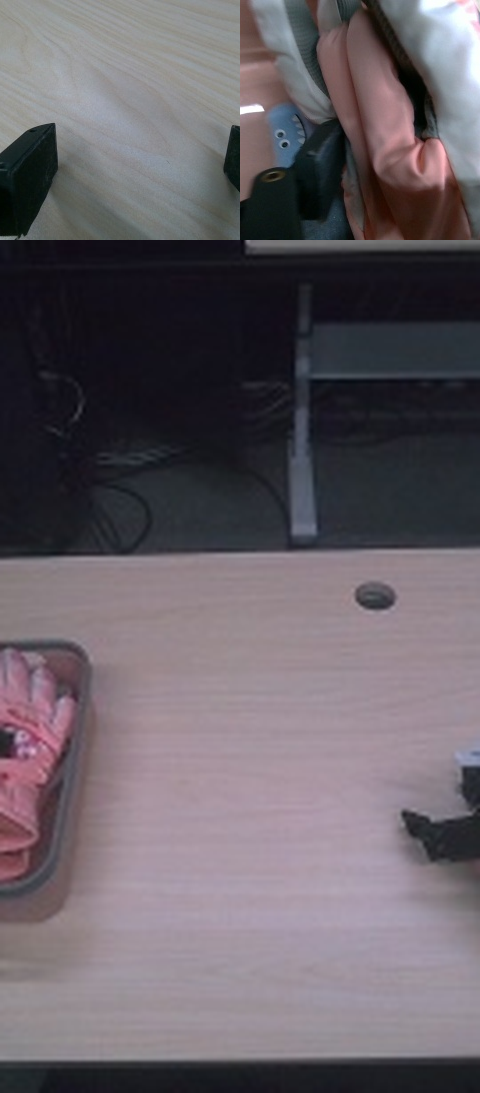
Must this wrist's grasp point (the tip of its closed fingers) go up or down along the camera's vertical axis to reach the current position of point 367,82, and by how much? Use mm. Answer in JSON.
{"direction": "up", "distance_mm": 20}

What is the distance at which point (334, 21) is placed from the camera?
0.285ft

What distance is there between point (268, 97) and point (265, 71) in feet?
0.071

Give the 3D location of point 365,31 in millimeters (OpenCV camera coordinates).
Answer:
(2, -30, 73)

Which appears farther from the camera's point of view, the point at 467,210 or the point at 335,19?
the point at 335,19

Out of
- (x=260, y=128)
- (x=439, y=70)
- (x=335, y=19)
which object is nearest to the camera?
(x=439, y=70)

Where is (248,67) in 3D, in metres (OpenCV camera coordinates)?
(-0.083, -0.040, 0.175)

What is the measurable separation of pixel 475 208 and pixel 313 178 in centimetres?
5.2

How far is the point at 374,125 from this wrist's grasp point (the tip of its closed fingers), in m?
0.045

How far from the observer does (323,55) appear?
0.283ft

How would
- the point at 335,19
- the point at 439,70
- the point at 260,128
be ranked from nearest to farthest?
the point at 439,70 < the point at 335,19 < the point at 260,128

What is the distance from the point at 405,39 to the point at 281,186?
5.6cm

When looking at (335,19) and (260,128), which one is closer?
(335,19)

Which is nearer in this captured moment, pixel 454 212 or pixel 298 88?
pixel 454 212

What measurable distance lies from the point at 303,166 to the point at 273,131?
0.103m

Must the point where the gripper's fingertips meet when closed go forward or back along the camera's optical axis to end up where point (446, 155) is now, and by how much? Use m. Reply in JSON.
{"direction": "back", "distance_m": 0.048}

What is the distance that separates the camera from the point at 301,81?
0.093 metres

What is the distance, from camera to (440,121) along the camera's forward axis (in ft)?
0.209

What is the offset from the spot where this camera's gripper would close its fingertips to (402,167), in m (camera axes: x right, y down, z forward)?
(-0.012, 0.007, -0.046)

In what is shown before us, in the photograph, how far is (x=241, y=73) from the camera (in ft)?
0.567

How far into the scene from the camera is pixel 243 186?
15.3 cm

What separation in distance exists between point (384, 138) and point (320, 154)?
0.022 meters

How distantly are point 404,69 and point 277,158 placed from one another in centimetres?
12.6

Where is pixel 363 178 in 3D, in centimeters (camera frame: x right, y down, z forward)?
(0.2, 2.2, 8.3)

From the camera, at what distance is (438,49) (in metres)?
0.059

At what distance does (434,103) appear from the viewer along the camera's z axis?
6.4 cm

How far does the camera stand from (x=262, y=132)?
0.165m
